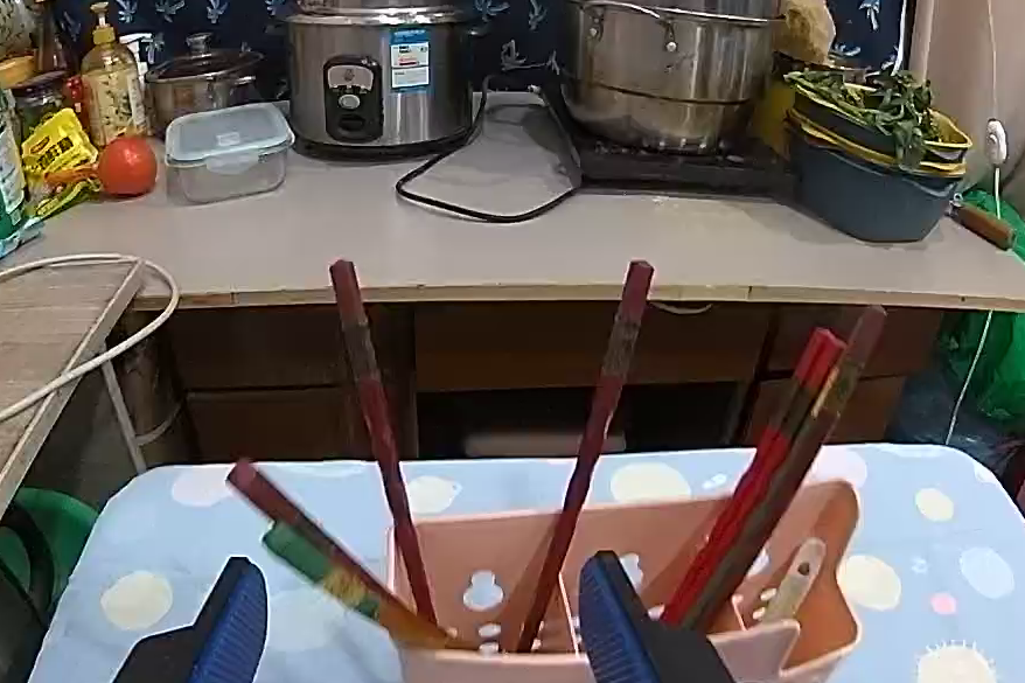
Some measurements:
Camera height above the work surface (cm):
33.6
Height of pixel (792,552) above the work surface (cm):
10.5
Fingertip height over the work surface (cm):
23.1
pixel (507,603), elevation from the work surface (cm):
9.9
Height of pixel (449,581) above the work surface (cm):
11.3
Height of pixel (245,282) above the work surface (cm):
4.2
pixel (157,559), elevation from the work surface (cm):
0.0
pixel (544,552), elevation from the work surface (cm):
12.4
